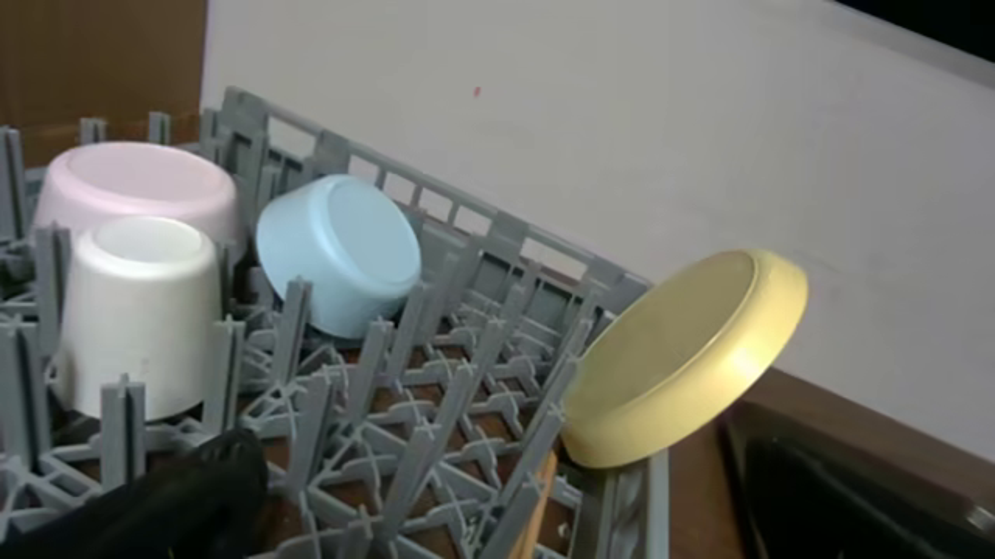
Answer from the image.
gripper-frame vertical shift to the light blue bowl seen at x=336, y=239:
4.4 centimetres down
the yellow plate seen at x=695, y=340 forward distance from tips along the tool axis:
15.4 centimetres
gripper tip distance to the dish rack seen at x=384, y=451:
23.6 centimetres
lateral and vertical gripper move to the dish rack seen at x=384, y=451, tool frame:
7.1 centimetres to the left, 15.8 centimetres down
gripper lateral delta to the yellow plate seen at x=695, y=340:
10.3 centimetres to the right
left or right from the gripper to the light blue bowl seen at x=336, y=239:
left
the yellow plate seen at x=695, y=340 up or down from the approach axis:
down
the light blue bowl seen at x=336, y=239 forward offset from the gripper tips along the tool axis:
22.5 centimetres
